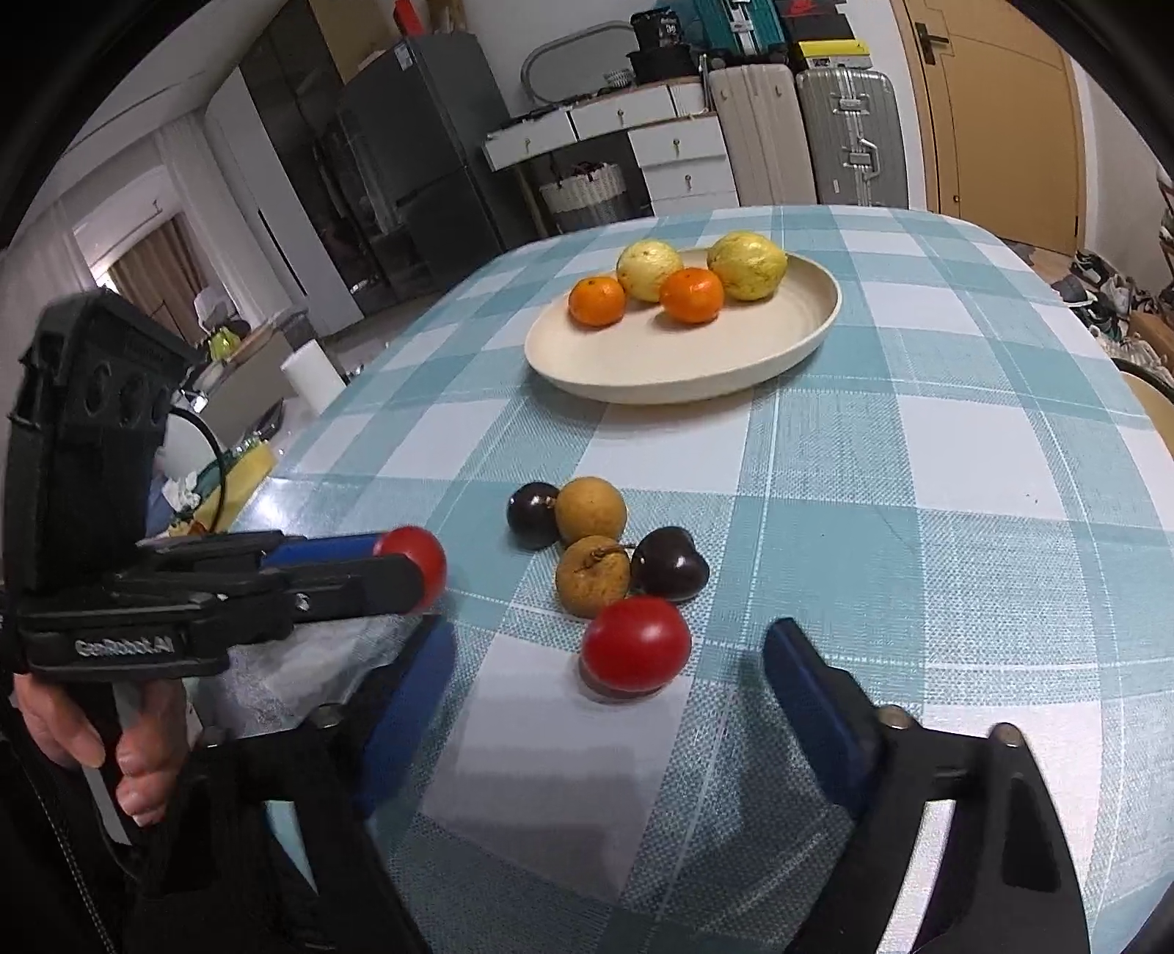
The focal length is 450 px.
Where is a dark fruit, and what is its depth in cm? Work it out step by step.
Pixel: (670, 568)
Edge pixels: (632, 564), (707, 564)
Size in the image = 707 − 632 = 75 px
Actual size ≈ 2.4 cm
Distance from the camera = focal length × actual size ÷ size in the image = 450 × 2.4 ÷ 75 = 14.4 cm
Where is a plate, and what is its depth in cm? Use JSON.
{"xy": [650, 359], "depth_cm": 25.2}
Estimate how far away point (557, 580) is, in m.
0.148
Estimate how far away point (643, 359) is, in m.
0.254
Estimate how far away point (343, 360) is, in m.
2.181
